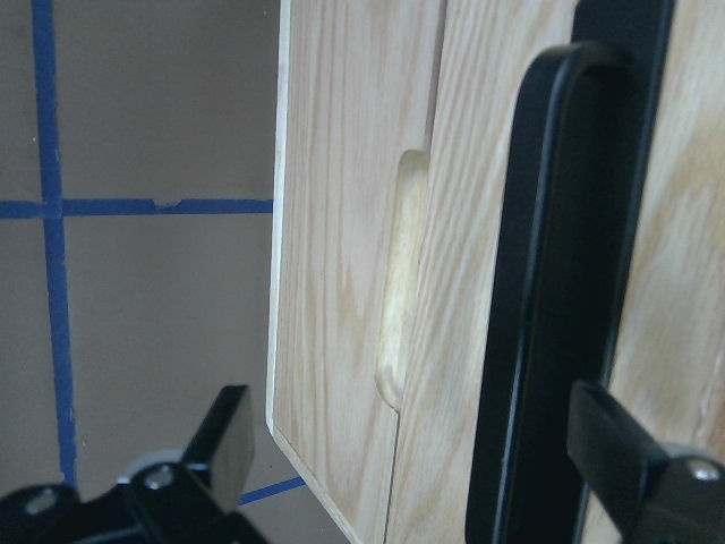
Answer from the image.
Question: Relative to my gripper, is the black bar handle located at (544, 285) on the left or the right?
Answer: right

